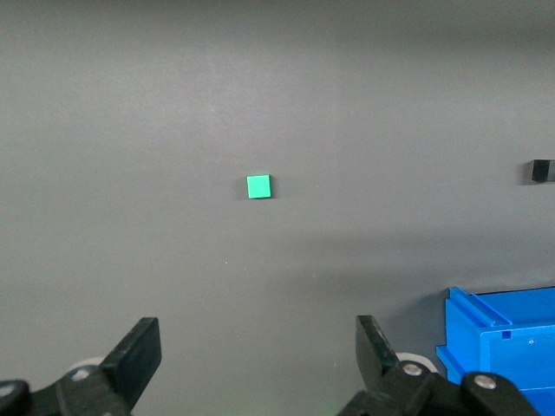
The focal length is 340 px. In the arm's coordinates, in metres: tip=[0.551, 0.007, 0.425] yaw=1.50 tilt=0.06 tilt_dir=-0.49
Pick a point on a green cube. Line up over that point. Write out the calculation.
Green cube: at (258, 188)
Spot straight below the gripper: (280, 212)
Error right in the picture ≈ -0.034 m
Error up in the picture ≈ 0.044 m
Picture right, in the arm's axes = (cos(yaw), sin(yaw)) = (cos(1.50), sin(1.50)) = (0.071, 0.997)
Picture up, in the arm's axes = (-sin(yaw), cos(yaw)) = (-0.997, 0.071)
Move = error right × picture right + error up × picture up = -0.034 × (0.071, 0.997) + 0.044 × (-0.997, 0.071) = (-0.046, -0.031) m
Goal = tip + move = (0.551, 0.007) + (-0.046, -0.031) = (0.505, -0.024) m
Length of the move = √((-0.046)² + (-0.031)²) = 0.055 m
Lined up before moving (within 0.02 m)? 0.055 ≥ 0.02, so no
